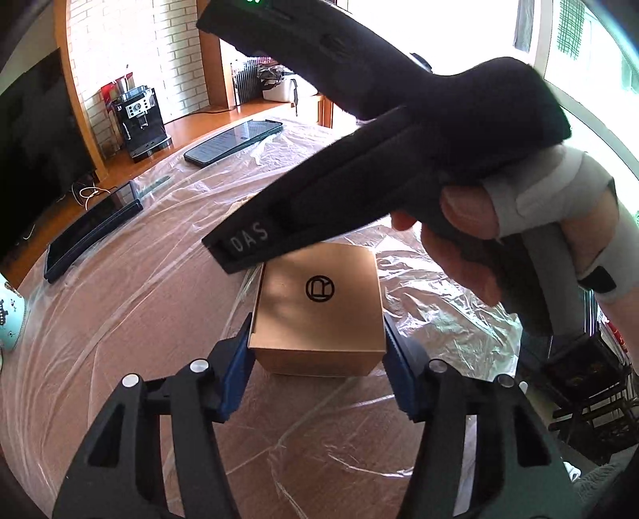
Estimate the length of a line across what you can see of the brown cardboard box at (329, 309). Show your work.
Real size ≈ 5.5 cm
Edge pixels: (255, 309), (382, 309)
Apparent size = 382 - 255 = 127 px
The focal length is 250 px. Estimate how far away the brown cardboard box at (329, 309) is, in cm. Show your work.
Distance from the camera = focal length * real size / apparent size = 250 * 5.5 / 127 = 10.8 cm
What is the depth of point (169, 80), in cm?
104.4
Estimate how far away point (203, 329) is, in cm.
14.4
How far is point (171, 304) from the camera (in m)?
0.153
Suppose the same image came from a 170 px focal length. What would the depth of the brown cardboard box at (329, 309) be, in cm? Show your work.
Distance from the camera = focal length * real size / apparent size = 170 * 5.5 / 127 = 7.4 cm
